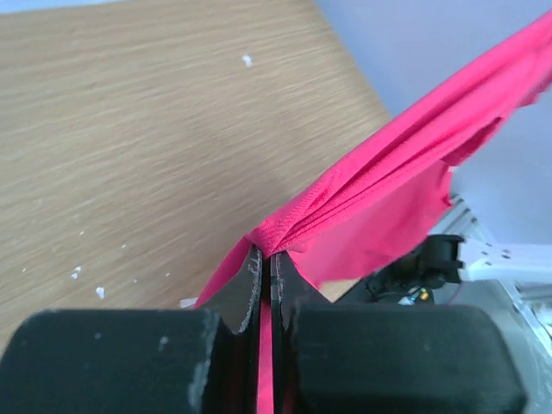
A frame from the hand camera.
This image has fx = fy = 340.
| the surface at x=192, y=221 distance to camera | 21.9 in |
| the surface at x=156, y=134 camera depth | 22.8 in |
| range to the surface at x=29, y=283 | 17.3 in |
| deeper of the surface at x=424, y=26 and the surface at x=7, y=299 | the surface at x=424, y=26 |
| distance camera to the surface at x=210, y=72 | 26.3 in |
| the surface at x=200, y=60 z-depth | 26.3 in |
| 3D distance between the surface at x=156, y=134 and the surface at x=7, y=299 | 12.5 in |
| distance between the surface at x=424, y=26 and the surface at x=200, y=60 | 19.6 in |
